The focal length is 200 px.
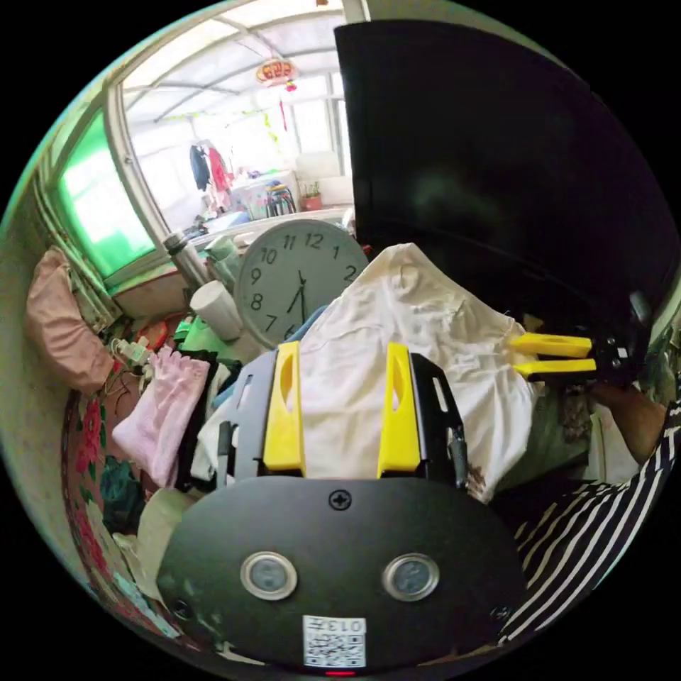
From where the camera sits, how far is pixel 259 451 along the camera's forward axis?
63 mm

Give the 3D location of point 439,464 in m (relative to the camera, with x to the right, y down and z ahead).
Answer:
(0.034, 0.042, 0.059)

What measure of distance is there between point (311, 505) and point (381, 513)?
0.019m

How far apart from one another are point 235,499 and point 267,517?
0.011m

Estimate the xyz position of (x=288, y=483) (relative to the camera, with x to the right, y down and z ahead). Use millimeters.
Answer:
(-16, 40, 49)

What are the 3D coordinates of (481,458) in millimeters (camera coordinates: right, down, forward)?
(149, 121, 165)

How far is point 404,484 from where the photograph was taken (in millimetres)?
49

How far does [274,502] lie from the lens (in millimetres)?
44

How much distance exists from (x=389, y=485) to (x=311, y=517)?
0.93 inches

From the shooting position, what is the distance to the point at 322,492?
0.047m

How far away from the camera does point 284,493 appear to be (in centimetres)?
4.6

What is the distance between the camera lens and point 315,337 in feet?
0.834

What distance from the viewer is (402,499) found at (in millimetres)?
45

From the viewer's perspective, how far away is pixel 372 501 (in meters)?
0.045

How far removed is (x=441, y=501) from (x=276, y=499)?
47 millimetres

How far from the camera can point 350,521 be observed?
41 millimetres
